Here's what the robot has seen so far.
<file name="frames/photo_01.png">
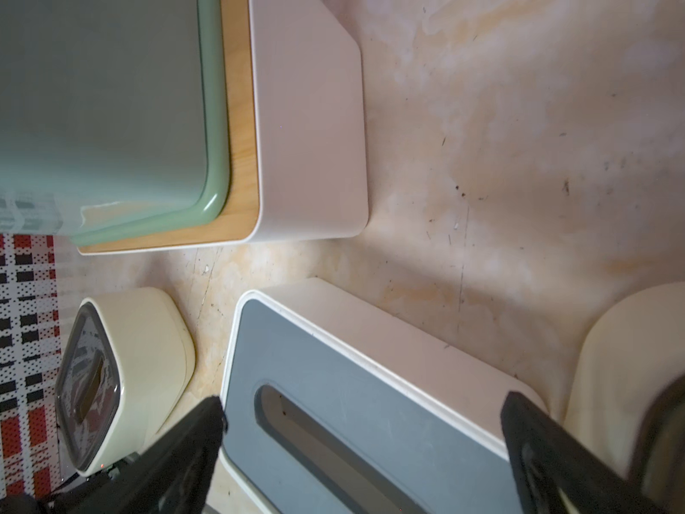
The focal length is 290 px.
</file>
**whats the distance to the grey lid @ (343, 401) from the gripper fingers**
roughly 2.3 in

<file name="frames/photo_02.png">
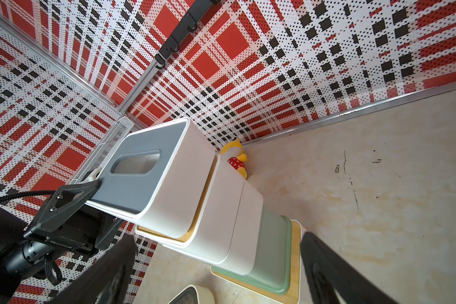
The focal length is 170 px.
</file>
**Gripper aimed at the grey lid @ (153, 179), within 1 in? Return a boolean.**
false

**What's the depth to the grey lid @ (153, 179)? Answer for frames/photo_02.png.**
roughly 7.0 in

